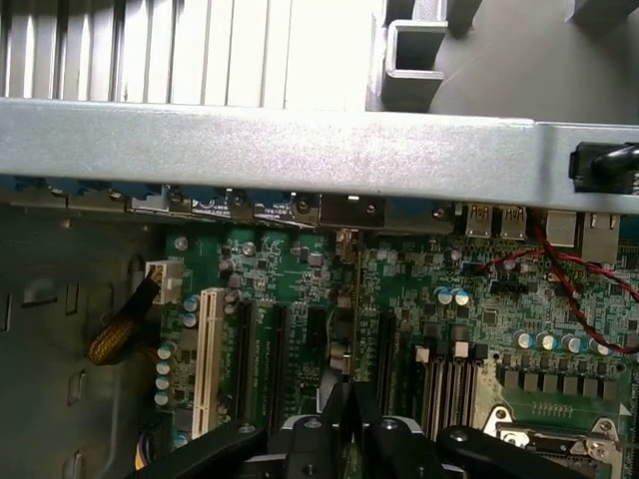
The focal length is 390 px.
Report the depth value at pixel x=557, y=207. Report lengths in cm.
7.6
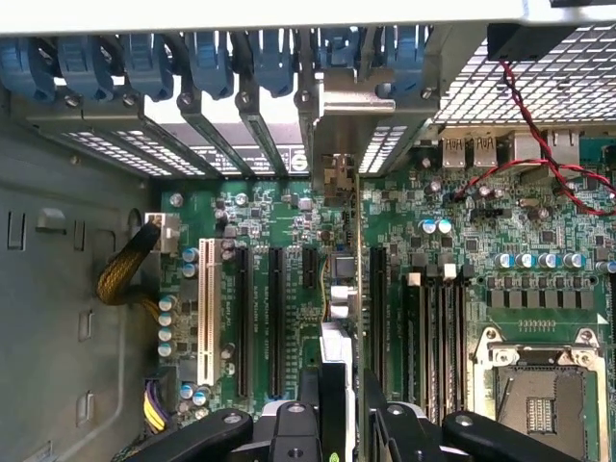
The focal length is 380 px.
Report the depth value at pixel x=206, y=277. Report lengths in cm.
22.4
